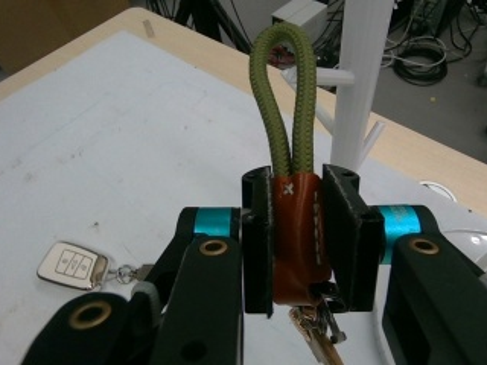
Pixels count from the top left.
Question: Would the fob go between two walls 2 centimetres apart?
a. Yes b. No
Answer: b

